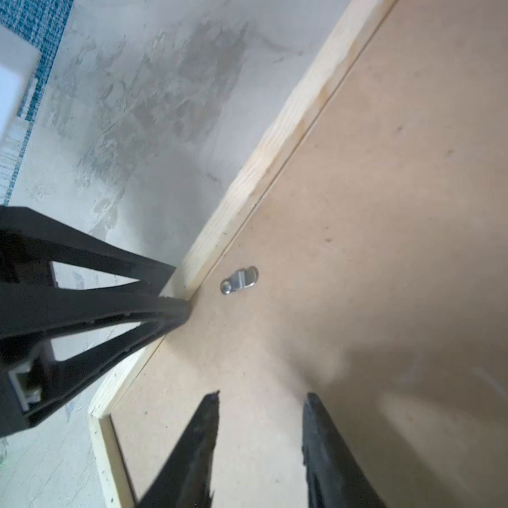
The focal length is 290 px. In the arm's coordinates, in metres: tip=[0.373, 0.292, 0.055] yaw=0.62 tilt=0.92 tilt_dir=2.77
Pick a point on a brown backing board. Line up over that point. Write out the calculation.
Brown backing board: at (455, 238)
Where the gripper would land: (301, 396)
Offset right in the image ≈ 0.062 m
Offset up in the image ≈ 0.052 m
Image right, in the arm's axes = (cos(yaw), sin(yaw)) = (cos(0.62), sin(0.62)) = (0.814, 0.581)
Image up, in the arm's axes = (-sin(yaw), cos(yaw)) = (-0.581, 0.814)
Move = offset right · image right + offset up · image up = 0.062 · (0.814, 0.581) + 0.052 · (-0.581, 0.814) = (0.020, 0.078) m
Goal = tip + move = (0.373, 0.292) + (0.020, 0.078) = (0.393, 0.370) m
Length of the move = √(0.020² + 0.078²) = 0.081 m
Lined up before moving (within 0.02 m)? 0.081 ≥ 0.02, so no
